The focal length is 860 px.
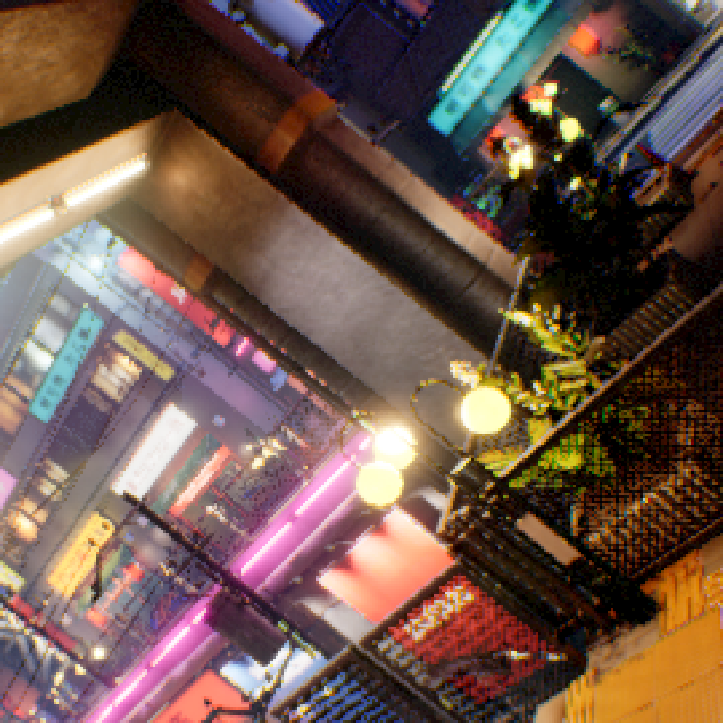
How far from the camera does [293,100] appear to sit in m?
12.4

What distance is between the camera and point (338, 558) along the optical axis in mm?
17326

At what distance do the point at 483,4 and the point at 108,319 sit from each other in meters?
15.6

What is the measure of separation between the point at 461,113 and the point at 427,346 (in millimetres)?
13632

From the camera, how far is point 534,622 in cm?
600

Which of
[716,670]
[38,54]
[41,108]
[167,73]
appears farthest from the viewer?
[167,73]

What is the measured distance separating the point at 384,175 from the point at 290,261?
177 cm

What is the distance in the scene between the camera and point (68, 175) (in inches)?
394

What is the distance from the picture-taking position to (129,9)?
1041cm

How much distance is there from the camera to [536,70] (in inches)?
918

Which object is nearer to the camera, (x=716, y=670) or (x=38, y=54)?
(x=716, y=670)

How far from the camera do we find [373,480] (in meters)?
5.43

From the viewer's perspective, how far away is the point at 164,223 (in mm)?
12931

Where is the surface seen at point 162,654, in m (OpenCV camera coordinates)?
(-5.22, 7.63, 20.99)

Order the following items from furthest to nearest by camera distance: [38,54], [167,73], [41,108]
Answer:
[167,73]
[41,108]
[38,54]

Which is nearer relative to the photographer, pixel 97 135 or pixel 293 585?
pixel 97 135

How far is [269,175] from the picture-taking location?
495 inches

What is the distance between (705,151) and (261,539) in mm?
11161

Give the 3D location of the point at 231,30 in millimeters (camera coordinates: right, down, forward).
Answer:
(-2003, -4709, 12961)

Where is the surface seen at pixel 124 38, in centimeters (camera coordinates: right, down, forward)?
(-318, -415, 1142)

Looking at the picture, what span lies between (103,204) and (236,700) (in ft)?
45.3

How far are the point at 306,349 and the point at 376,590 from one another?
246 inches

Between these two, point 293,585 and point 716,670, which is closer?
point 716,670
